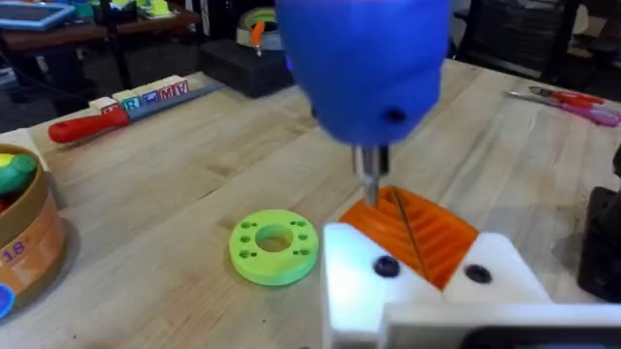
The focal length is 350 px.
the spot at column 42, row 110 z-depth (cm): 208.6
the spot at column 431, row 189 farther than the spot at column 201, row 215 by (cm): 6.2
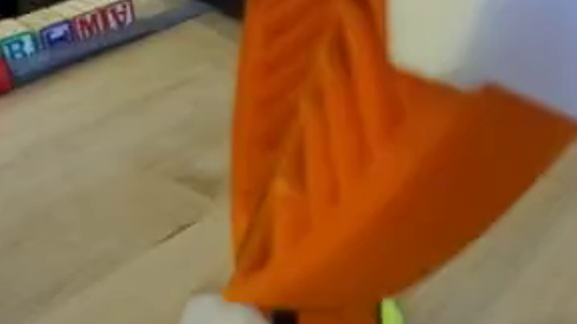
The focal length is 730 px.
the spot at column 491, row 51 z-depth (cm): 9.2
the spot at column 205, row 67 farther than the spot at column 289, row 209 by (cm): 48.3
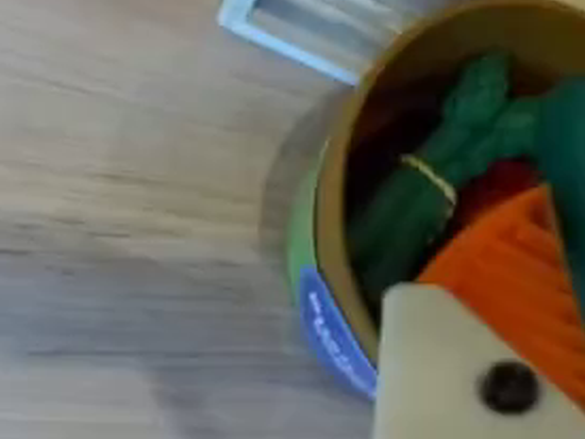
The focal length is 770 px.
the spot at column 303, row 397 z-depth (cm): 29.5
the spot at column 26, row 173 farther than the spot at column 339, row 209 by (cm): 8.4
